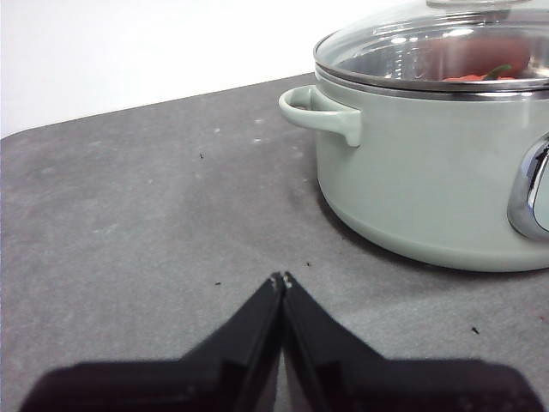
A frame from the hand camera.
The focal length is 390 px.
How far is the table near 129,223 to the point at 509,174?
33.5 cm
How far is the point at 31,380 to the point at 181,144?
36.2 cm
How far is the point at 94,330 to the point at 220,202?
17.3 cm
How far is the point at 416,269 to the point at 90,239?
30.2 cm
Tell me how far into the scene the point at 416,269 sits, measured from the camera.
29.1 cm
